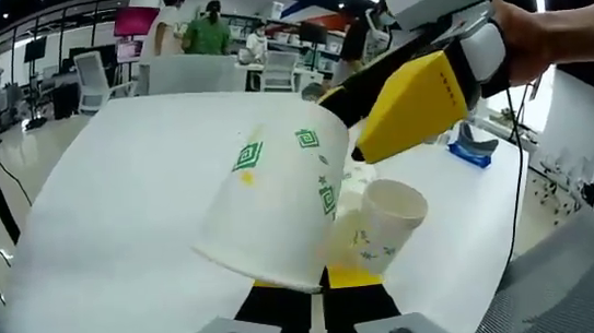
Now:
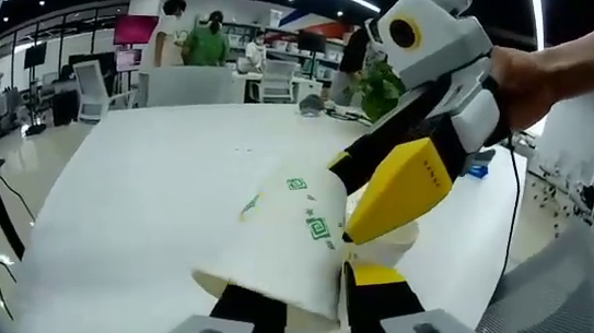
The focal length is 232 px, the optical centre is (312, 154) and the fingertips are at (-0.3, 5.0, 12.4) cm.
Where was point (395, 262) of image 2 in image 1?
[403, 242]
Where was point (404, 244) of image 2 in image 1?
[413, 219]
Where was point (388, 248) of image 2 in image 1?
[397, 223]
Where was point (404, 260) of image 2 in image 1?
[412, 240]
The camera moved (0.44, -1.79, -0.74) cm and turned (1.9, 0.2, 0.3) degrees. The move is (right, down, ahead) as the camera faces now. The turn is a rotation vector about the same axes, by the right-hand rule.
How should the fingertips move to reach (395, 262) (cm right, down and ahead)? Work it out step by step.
In image 1: (403, 242)
Lens distortion: too large to triangulate
Depth ≈ 22.1 cm
Right of the camera ≈ 9.0 cm
Down from the camera ≈ 11.8 cm
From the fingertips = (right, down, depth) - fingertips = (9.0, 11.8, 22.1) - (-0.3, 5.0, 12.4) = (9.3, 6.8, 9.7) cm
Between the fingers? no
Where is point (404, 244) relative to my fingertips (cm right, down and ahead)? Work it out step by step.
In image 1: (413, 219)
Lens distortion: too large to triangulate
Depth ≈ 20.4 cm
Right of the camera ≈ 9.0 cm
Down from the camera ≈ 8.8 cm
From the fingertips = (right, down, depth) - fingertips = (9.0, 8.8, 20.4) - (-0.3, 5.0, 12.4) = (9.3, 3.8, 8.0) cm
Between the fingers? no
